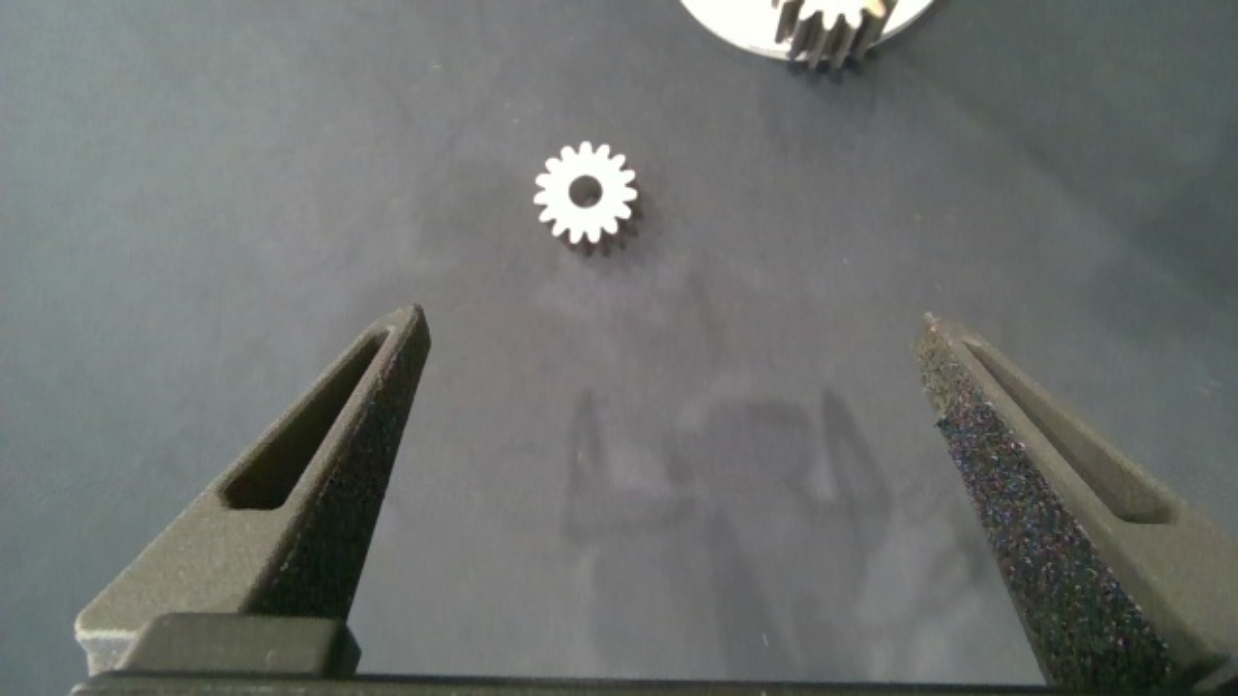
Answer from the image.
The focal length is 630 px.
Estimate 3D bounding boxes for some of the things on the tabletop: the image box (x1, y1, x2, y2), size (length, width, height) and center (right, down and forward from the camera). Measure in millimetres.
- small white gear: [534, 141, 638, 244], [41, 40, 20], [-12, -65, 274] mm

